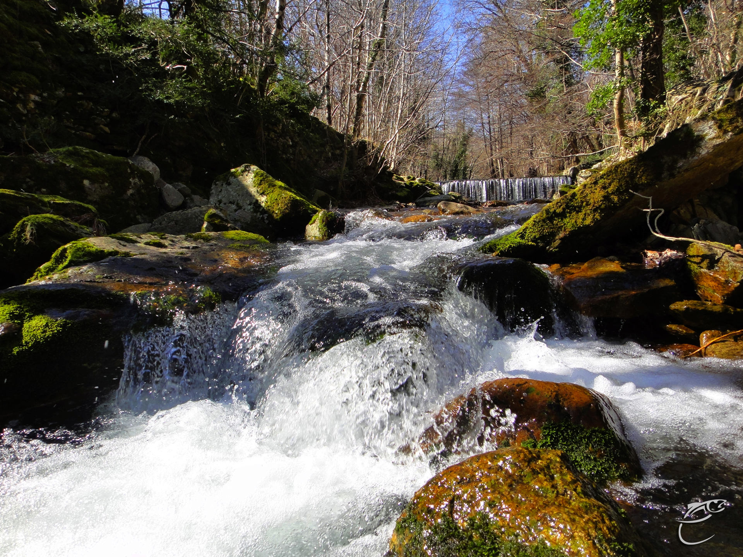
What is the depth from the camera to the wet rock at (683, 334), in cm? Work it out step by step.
Edge pixels: (664, 325), (698, 342)
Actual span parallel to the image plane ≈ 38.2 cm
Apparent span = √((698 - 664)² + (342 - 325)²) = 38 px
Focal length ≈ 380 px
Depth = focal length · actual span / apparent span = 380 · 38.2 / 38 = 382.0 cm
